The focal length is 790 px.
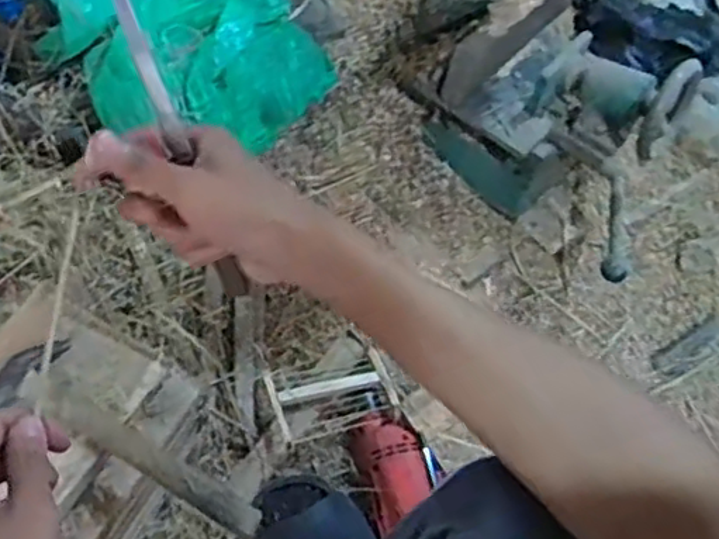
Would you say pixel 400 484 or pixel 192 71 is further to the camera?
pixel 192 71

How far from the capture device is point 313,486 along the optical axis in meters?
0.853

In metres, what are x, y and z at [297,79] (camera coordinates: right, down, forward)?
(-0.083, -0.245, 1.015)

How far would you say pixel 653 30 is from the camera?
1196 mm

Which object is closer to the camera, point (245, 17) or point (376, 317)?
point (376, 317)

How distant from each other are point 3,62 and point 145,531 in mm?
602

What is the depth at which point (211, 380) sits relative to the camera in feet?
2.863

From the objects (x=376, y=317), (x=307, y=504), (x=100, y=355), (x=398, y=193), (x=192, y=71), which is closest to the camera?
(x=376, y=317)

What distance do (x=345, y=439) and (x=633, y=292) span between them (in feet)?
1.492

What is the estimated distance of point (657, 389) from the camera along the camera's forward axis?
1022 mm

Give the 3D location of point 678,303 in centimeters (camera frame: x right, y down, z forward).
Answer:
(42.6, 4.6, 110.2)

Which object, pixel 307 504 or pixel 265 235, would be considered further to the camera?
pixel 307 504

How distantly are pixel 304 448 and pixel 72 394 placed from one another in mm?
314

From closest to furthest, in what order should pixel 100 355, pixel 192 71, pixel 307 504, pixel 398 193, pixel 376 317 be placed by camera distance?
pixel 376 317 < pixel 100 355 < pixel 307 504 < pixel 192 71 < pixel 398 193

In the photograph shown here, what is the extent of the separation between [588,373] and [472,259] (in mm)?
655

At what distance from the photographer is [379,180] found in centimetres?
106.2

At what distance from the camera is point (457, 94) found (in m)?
0.947

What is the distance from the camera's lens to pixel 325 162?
107.4cm

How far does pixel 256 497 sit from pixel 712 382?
1.961 feet

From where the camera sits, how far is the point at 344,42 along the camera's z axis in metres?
1.190

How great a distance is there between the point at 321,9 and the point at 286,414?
58.3 centimetres

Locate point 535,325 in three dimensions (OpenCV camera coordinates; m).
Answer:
(0.220, 0.072, 1.027)

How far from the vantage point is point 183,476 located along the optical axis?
64.2cm
